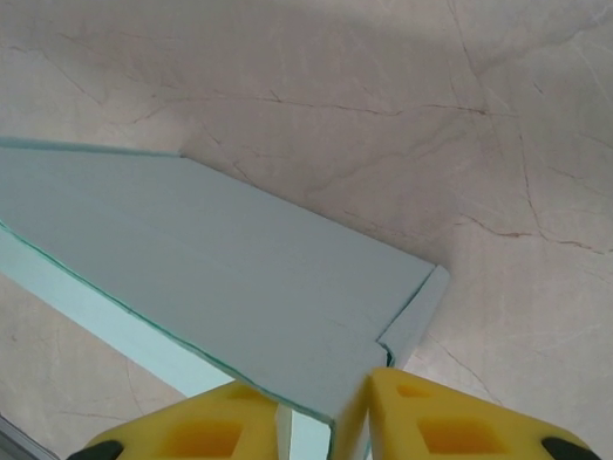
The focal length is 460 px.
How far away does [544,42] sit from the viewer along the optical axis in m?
0.18

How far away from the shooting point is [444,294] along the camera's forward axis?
0.667 ft

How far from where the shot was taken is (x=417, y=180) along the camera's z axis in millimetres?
205

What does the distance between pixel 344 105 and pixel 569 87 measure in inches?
3.75

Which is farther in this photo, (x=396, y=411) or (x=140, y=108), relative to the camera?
(x=140, y=108)

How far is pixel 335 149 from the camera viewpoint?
21.8 cm

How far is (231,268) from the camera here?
0.399ft

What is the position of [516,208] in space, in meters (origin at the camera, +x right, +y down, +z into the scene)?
(0.088, -0.009, 0.191)

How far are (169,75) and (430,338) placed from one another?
19.2 cm

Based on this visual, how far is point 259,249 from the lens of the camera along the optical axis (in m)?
0.14

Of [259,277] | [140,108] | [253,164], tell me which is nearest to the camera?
[259,277]

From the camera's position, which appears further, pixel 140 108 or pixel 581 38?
pixel 140 108

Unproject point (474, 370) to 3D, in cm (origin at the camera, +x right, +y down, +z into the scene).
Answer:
(7.4, 6.2, 20.1)

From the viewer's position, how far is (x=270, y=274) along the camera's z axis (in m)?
0.13

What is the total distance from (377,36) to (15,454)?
342 mm

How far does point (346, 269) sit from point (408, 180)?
0.07 metres

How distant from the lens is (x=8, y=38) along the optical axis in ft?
0.96
